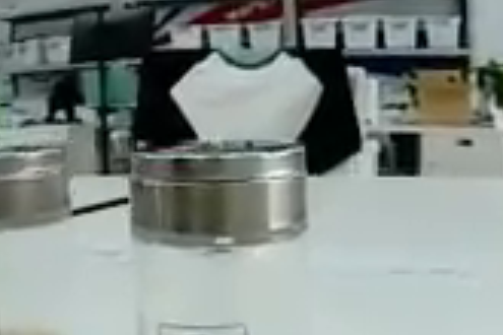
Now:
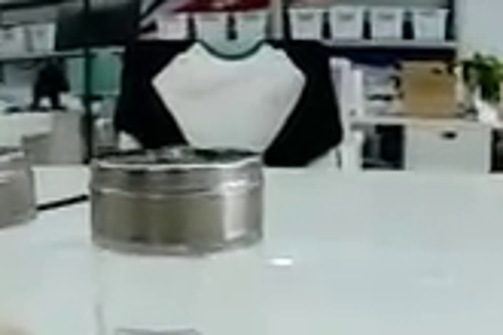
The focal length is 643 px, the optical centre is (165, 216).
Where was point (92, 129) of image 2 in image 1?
[108, 142]
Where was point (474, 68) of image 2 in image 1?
[488, 75]
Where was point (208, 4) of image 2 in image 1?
[222, 15]
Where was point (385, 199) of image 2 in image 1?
[409, 201]
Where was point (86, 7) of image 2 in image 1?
[100, 19]
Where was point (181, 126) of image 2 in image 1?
[199, 135]
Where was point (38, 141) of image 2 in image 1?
[53, 153]
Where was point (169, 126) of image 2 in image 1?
[187, 135]
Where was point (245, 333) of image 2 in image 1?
[288, 328]
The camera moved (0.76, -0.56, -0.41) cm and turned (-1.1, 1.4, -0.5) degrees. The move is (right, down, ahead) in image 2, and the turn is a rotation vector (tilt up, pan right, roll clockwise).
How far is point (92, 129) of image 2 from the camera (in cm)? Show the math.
Same point in image 1: (108, 142)
Lens distortion: small
Without the rotation = (108, 142) rotated by (1.1, -1.4, 0.5) degrees = (93, 129)
Disparity in x = 93 - 92 = 1 px, too small to triangulate
Estimated depth ≈ 432.7 cm
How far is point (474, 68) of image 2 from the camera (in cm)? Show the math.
Same point in image 1: (488, 75)
Lens distortion: too large to triangulate
Estimated depth ≈ 292.0 cm
